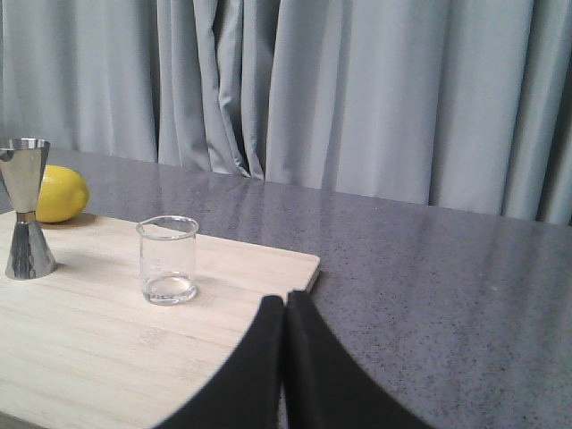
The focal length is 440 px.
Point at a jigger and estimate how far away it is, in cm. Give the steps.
Pixel: (22, 155)
Edge pixels: (24, 139), (31, 278)
Apparent size = √((31 − 24)² + (278 − 139)²) = 139 px
True size ≈ 12.1 cm
Depth = focal length × true size ÷ apparent size = 440 × 12.1 ÷ 139 = 38.3 cm
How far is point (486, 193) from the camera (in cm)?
70.9
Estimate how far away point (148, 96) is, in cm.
85.8
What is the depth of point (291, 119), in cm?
77.4
